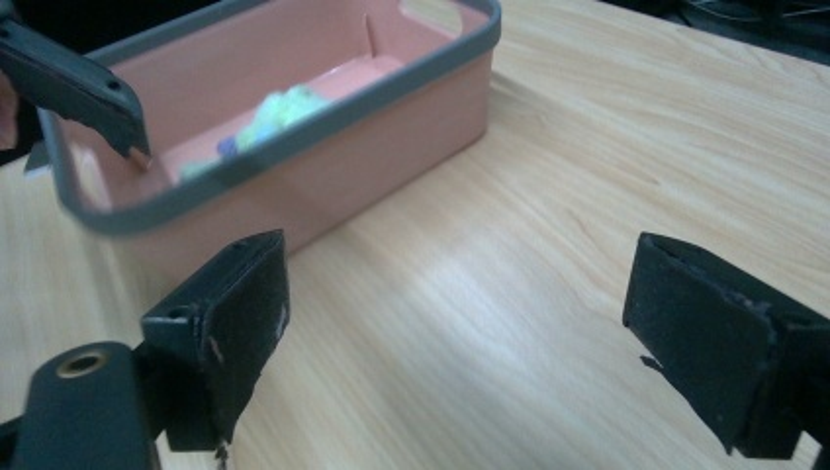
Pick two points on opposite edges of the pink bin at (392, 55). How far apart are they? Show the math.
Real size ≈ 24.6 cm
Edge pixels: (56, 176), (489, 67)
Size in pixels = sqrt((489 - 56)^2 + (176 - 67)^2) = 447 px
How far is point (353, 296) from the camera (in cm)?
24.8
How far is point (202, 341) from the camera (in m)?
0.06
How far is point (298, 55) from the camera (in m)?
0.38
